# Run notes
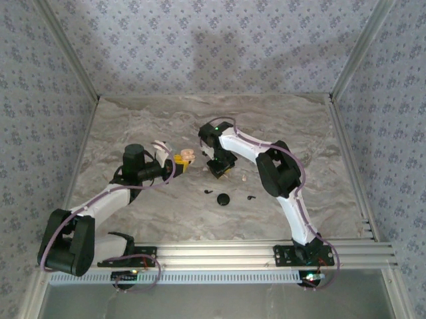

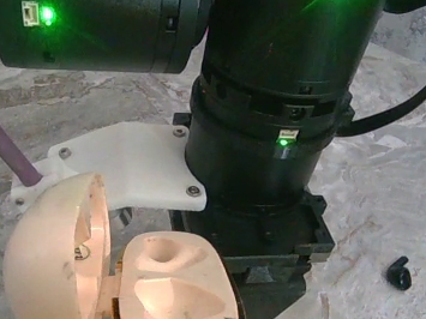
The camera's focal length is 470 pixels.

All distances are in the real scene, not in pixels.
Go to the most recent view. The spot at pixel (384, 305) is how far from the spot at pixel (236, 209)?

The distance separating the spot at pixel (236, 209) and the spot at pixel (384, 305) is roughly 7.0 inches.

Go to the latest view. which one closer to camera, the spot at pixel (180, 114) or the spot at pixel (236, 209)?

Of the spot at pixel (180, 114) and the spot at pixel (236, 209), nearest the camera position is the spot at pixel (236, 209).

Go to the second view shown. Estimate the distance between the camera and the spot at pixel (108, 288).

The spot at pixel (108, 288) appears at a camera distance of 3.3 inches.

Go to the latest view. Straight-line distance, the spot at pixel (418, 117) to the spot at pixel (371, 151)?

The real-world distance between the spot at pixel (418, 117) and the spot at pixel (371, 151) is approximately 4.5 inches.

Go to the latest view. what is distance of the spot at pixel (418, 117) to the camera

Relative to the camera, the spot at pixel (418, 117) sits at a depth of 21.4 inches.

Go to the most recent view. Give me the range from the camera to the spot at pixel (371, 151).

From the look of it, the spot at pixel (371, 151) is 18.3 inches from the camera.

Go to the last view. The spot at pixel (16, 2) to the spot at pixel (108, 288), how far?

Straight-line distance, the spot at pixel (16, 2) to the spot at pixel (108, 288): 3.4 inches.

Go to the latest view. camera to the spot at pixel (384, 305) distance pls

Along the camera's viewing axis, the spot at pixel (384, 305) is 12.6 inches out.

